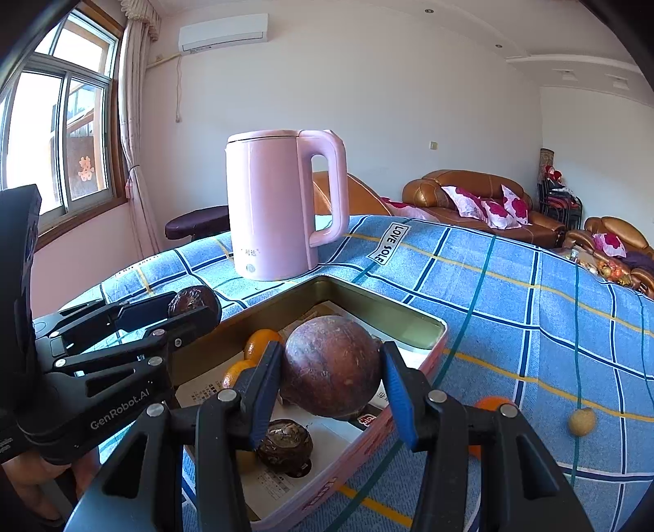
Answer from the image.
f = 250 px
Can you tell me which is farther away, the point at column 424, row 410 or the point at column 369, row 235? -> point at column 369, row 235
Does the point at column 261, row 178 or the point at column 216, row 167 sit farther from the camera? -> point at column 216, row 167
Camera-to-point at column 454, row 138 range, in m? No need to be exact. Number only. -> 2.3
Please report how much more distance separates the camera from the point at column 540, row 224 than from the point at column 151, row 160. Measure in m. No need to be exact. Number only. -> 0.6
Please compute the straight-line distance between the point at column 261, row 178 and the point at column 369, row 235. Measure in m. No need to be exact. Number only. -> 0.2
